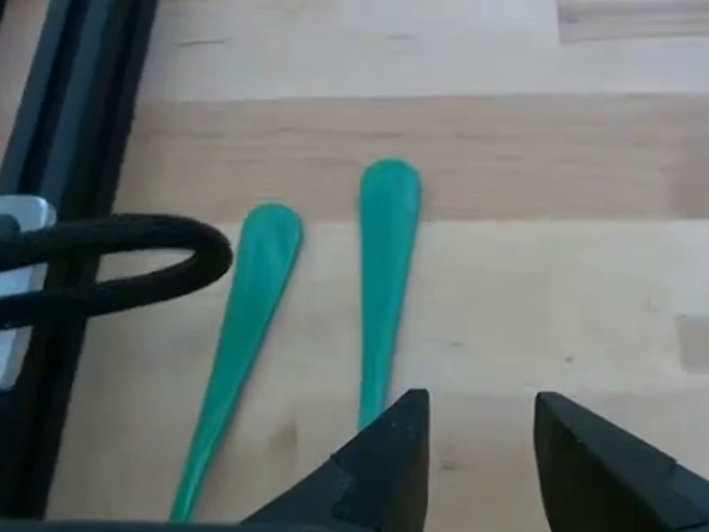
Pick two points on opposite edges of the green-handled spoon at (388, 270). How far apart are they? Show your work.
True span ≈ 6.7 cm
Endpoints: (388, 379), (390, 161)
Span in the image = √((390 - 388)² + (379 - 161)²) = 218 px
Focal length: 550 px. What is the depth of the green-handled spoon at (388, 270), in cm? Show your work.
Distance = focal length × true span / span in the image = 550 × 6.7 / 218 = 16.9 cm
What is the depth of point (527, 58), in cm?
18.2
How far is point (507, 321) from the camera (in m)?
0.158
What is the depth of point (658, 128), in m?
0.173
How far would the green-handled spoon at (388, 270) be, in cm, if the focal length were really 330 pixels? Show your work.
Distance = focal length × true span / span in the image = 330 × 6.7 / 218 = 10.1 cm
